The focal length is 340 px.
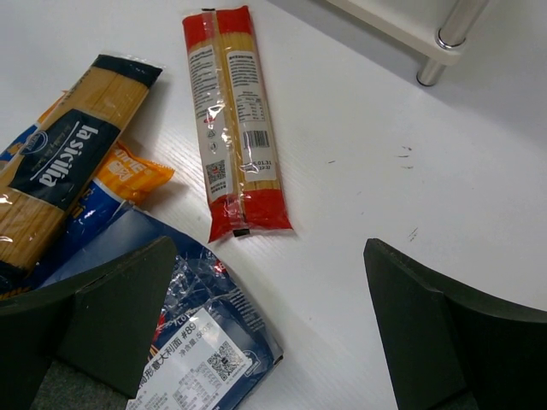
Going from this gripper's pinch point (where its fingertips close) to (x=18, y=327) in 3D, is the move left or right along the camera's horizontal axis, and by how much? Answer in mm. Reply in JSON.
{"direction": "left", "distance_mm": 44}

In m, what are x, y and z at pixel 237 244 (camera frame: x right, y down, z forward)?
(-0.047, 0.045, 0.361)

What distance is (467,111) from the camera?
38.3 centimetres

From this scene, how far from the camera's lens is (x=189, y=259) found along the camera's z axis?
1.026 feet

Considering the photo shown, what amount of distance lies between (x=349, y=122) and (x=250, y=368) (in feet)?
0.91

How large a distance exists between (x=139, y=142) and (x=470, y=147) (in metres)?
0.38

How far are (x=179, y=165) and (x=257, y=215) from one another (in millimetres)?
121

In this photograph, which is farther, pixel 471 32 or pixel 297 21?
pixel 297 21

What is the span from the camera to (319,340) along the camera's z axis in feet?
1.09

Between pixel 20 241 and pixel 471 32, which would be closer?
pixel 20 241

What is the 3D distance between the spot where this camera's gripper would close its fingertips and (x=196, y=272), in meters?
0.18

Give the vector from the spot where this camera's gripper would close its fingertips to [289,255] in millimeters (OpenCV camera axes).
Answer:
(14, 37, 206)

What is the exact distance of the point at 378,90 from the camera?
15.60 inches

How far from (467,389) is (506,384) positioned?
0.01 m

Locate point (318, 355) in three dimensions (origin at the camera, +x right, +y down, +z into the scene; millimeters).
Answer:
(37, 151, 329)

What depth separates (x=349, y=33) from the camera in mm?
418

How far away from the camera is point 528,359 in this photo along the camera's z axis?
0.175ft

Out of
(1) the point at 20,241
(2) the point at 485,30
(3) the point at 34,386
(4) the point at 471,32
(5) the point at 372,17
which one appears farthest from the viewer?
(2) the point at 485,30

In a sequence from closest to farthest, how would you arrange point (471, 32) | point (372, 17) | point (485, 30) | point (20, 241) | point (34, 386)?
1. point (34, 386)
2. point (20, 241)
3. point (471, 32)
4. point (372, 17)
5. point (485, 30)

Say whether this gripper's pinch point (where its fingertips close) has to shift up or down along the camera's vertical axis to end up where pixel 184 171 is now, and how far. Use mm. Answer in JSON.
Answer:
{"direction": "up", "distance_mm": 55}

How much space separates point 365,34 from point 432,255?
279 millimetres

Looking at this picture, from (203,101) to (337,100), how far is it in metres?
0.15

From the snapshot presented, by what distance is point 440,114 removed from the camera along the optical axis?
1.260 ft

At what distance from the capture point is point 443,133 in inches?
14.87

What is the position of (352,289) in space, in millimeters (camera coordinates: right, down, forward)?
(73, 89, 342)

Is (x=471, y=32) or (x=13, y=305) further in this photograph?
(x=471, y=32)

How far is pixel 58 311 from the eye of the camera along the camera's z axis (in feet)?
0.24
